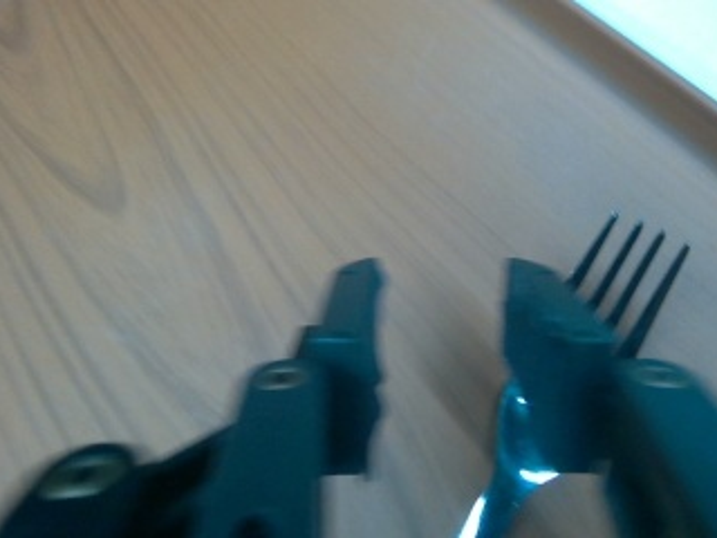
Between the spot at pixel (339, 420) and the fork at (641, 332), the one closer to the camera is the spot at pixel (339, 420).
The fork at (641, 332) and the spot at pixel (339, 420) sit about 3.4 in from each other.
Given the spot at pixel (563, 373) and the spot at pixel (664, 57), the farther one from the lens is the spot at pixel (664, 57).
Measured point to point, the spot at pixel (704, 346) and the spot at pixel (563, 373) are 2.8 in apart.
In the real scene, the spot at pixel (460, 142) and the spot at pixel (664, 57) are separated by 2.7 in, point to point.
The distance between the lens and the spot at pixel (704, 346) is 4.5 in.
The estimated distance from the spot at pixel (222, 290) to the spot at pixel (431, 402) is 2.9 in.
